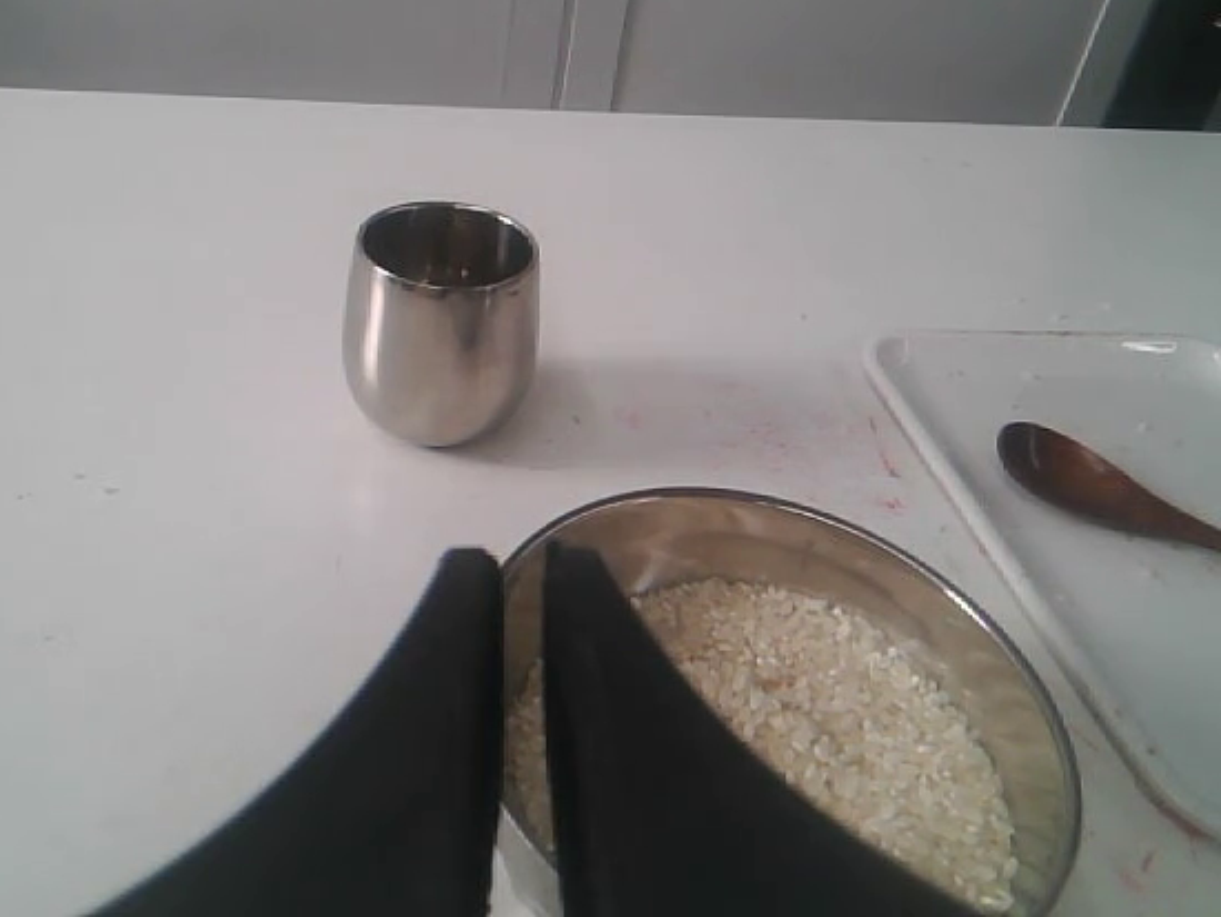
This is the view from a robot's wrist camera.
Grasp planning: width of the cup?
7.9 centimeters
